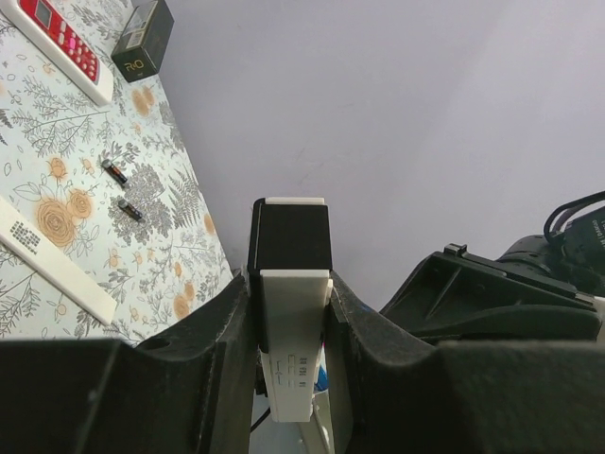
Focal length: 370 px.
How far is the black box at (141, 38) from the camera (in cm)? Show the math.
Actual span ≈ 6.0 cm
Opposite edges: (125, 30), (164, 50)
Apparent span = √((164 − 125)² + (50 − 30)²) = 44 px
Distance from the camera = focal length × actual span ÷ apparent span = 370 × 6.0 ÷ 44 = 50.5 cm
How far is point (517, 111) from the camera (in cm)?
67.7
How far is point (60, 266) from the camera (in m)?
0.313
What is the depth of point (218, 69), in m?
0.672
